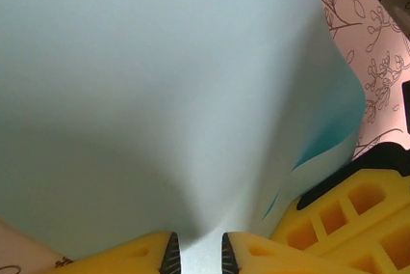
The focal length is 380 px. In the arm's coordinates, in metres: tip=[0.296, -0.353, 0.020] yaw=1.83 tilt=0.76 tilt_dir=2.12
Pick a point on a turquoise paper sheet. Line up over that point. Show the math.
Turquoise paper sheet: at (122, 71)
Spot straight below the gripper: (185, 238)
Offset right in the image: about -0.016 m
Offset up in the image: about 0.045 m
Image right, in the arm's axes = (cos(yaw), sin(yaw)) = (cos(1.83), sin(1.83)) = (-0.256, 0.967)
Image up, in the arm's axes = (-sin(yaw), cos(yaw)) = (-0.967, -0.256)
Move = offset right * image right + offset up * image up = -0.016 * (-0.256, 0.967) + 0.045 * (-0.967, -0.256) = (-0.039, -0.027) m
Goal = tip + move = (0.296, -0.353) + (-0.039, -0.027) = (0.257, -0.380) m
Distance to move = sqrt((-0.039)^2 + (-0.027)^2) = 0.047 m
Lined up to begin with (within 0.02 m)? 0.047 >= 0.02, so no
